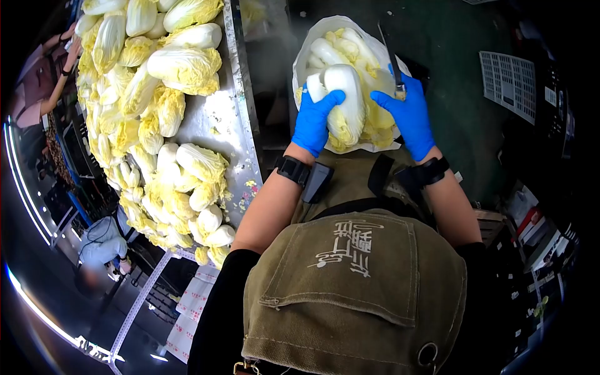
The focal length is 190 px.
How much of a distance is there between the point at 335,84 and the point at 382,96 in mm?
80

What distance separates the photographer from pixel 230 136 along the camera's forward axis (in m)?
0.440

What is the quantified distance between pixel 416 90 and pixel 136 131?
2.150 feet

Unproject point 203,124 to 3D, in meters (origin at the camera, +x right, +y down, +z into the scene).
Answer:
(-0.224, -0.164, 0.437)

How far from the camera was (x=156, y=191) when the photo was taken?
1.698 feet

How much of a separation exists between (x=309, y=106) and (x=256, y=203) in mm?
190

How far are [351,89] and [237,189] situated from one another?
0.403 meters

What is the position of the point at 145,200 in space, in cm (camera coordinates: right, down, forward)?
(-62.6, 5.2, 65.3)

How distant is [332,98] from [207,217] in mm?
503

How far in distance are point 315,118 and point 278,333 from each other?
29.2cm

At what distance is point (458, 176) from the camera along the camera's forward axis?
1037 millimetres

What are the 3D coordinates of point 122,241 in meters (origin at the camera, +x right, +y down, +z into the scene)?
(-1.023, 0.323, 0.797)

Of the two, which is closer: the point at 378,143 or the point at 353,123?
the point at 353,123

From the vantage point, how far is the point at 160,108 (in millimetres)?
351

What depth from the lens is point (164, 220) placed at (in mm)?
675

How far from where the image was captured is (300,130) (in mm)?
315

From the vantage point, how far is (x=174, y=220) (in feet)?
2.151

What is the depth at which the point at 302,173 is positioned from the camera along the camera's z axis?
0.327 meters

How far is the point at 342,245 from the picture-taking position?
0.566 feet
